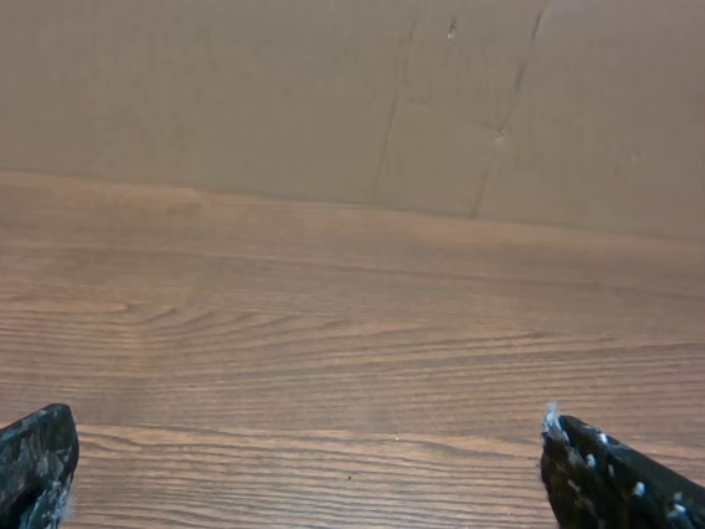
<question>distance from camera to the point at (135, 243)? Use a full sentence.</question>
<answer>From the viewpoint of this photo, the point at (135, 243) is 461 mm away.</answer>
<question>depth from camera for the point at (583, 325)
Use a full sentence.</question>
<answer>The camera is separated from the point at (583, 325) by 478 mm.</answer>
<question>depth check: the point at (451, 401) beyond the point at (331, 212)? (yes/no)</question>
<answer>No</answer>
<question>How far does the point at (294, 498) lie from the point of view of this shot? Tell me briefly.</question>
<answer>The depth of the point at (294, 498) is 263 mm.</answer>
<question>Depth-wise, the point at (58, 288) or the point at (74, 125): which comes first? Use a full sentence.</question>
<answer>Looking at the point at (58, 288) and the point at (74, 125), what sits nearer the lens is the point at (58, 288).</answer>
